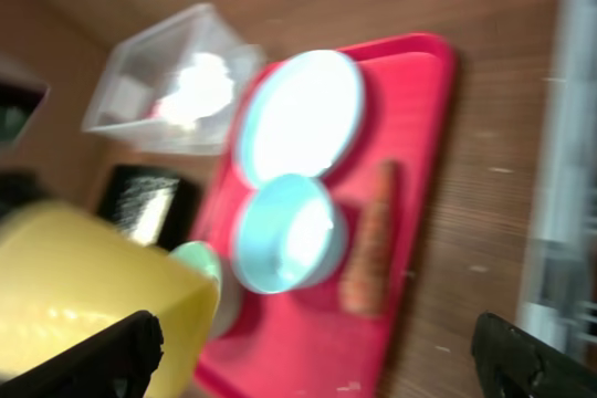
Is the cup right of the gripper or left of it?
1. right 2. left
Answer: 2. left
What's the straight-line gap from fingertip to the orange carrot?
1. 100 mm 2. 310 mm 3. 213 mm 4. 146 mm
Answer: 3. 213 mm
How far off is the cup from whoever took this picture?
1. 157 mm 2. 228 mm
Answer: 1. 157 mm
